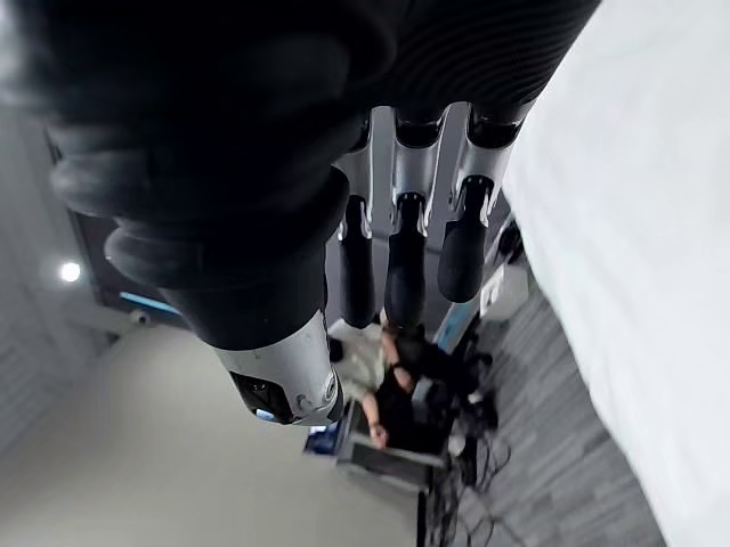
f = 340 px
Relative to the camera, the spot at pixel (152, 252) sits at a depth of 0.06m.
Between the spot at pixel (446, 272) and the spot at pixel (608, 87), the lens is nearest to the spot at pixel (446, 272).
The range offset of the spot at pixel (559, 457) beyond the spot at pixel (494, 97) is 1.16m.
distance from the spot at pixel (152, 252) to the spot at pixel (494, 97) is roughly 0.09m
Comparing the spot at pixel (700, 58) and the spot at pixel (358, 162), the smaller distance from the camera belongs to the spot at pixel (358, 162).
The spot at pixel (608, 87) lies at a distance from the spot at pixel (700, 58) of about 0.11m.
